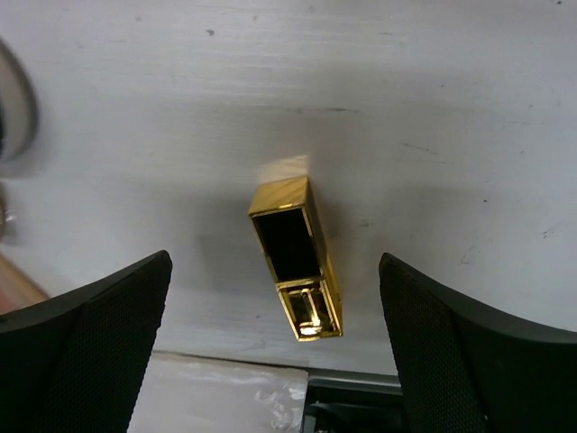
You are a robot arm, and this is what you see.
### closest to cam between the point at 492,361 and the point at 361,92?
the point at 492,361

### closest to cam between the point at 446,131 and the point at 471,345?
the point at 471,345

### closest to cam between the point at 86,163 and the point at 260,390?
the point at 86,163

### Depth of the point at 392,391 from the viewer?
0.221 m

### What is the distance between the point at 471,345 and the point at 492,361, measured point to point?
0.008 m

